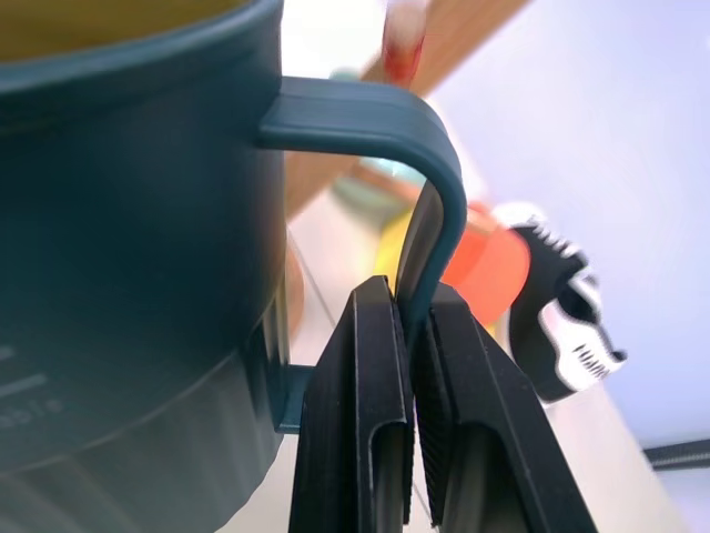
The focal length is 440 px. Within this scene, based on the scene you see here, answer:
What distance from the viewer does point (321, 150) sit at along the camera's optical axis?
0.061 meters

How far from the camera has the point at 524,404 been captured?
2.43 inches

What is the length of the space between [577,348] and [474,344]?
0.325 meters

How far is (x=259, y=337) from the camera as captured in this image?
0.086 metres

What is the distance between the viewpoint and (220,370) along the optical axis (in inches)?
3.17

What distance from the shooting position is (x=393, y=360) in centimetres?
6.6

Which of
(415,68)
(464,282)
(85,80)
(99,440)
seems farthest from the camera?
(464,282)

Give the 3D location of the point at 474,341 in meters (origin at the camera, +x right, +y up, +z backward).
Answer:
(0.020, -0.012, -0.070)

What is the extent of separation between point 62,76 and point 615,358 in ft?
1.304

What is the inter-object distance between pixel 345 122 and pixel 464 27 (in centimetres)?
9.8

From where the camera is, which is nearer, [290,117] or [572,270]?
[290,117]

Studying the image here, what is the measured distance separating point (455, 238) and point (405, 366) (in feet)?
0.068

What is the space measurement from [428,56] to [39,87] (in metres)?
0.118

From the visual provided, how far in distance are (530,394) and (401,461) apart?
0.021 metres

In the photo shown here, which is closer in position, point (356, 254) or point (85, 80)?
point (85, 80)

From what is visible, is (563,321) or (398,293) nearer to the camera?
(398,293)

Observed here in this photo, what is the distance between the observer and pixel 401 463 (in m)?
0.062

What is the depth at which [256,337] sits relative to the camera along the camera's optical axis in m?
0.085

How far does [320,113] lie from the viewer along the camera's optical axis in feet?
0.203

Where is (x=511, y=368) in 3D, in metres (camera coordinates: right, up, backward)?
(0.025, -0.015, -0.066)

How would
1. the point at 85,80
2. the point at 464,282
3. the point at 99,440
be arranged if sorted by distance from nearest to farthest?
the point at 85,80, the point at 99,440, the point at 464,282

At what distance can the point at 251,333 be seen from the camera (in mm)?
83

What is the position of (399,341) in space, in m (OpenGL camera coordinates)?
(0.008, -0.012, -0.070)
